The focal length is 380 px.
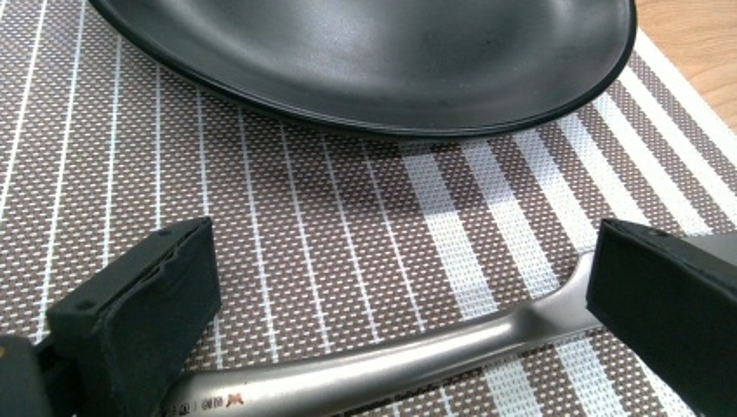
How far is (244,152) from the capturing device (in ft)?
0.393

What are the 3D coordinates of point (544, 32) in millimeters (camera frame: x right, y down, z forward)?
(74, -74, 157)

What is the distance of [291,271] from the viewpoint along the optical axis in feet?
0.337

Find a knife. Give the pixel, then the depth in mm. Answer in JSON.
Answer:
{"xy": [391, 369], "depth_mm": 90}

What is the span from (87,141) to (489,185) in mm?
128

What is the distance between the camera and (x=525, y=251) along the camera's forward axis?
0.384 ft

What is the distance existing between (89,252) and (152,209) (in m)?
0.018

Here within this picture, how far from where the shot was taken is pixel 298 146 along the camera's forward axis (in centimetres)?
12.4

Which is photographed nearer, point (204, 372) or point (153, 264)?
point (153, 264)

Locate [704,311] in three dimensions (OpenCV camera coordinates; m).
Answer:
(0.055, 0.017, 0.061)

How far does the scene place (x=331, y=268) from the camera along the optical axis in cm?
10.5

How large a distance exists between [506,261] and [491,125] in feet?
0.135

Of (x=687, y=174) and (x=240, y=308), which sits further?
(x=687, y=174)

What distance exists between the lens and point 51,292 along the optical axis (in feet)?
0.300

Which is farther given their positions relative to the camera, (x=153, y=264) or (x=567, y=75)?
(x=567, y=75)

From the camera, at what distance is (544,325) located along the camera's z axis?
100 millimetres

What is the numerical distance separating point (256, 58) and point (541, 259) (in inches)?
4.52

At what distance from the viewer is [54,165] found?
10.8 centimetres
